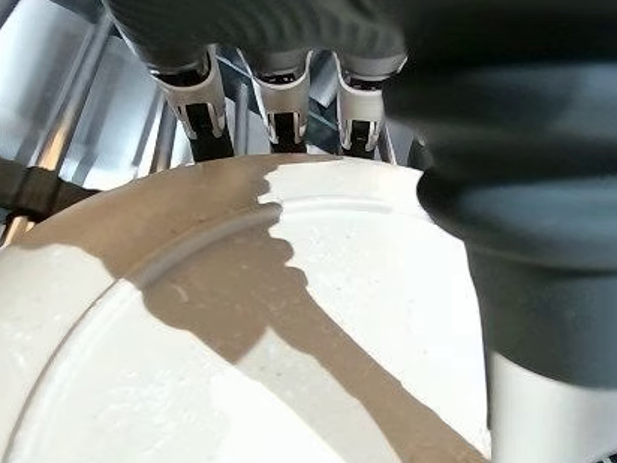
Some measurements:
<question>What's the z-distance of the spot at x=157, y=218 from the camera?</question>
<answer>12.2 centimeters</answer>
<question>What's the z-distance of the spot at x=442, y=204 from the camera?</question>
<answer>6.2 centimeters</answer>
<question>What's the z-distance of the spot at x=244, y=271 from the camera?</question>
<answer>12.2 centimeters</answer>
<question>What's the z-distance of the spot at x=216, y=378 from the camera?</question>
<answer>10.6 centimeters</answer>
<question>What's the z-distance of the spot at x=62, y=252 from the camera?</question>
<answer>11.1 centimeters</answer>
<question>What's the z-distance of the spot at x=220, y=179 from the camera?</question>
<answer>13.4 centimeters</answer>
